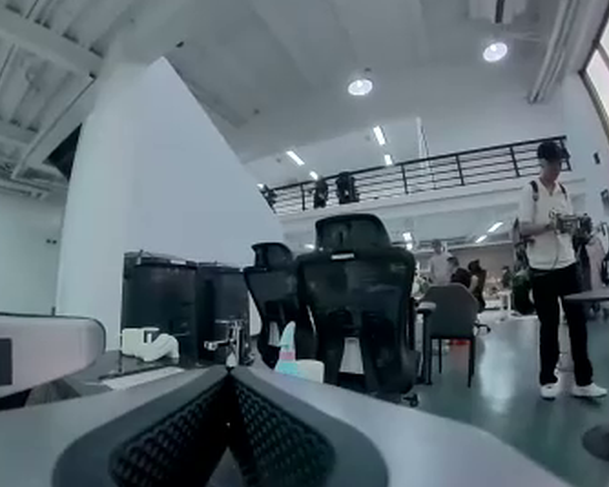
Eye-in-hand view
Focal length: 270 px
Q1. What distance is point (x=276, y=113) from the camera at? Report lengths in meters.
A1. 6.614 meters

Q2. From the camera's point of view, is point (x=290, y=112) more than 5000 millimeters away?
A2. Yes

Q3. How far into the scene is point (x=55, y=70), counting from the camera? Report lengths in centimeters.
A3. 142.3 centimeters

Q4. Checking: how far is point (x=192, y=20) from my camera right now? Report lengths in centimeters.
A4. 121.1 centimeters

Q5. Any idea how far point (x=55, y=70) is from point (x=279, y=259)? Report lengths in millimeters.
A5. 2395 millimeters

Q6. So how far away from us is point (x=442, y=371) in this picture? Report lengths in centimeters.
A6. 252.4 centimeters

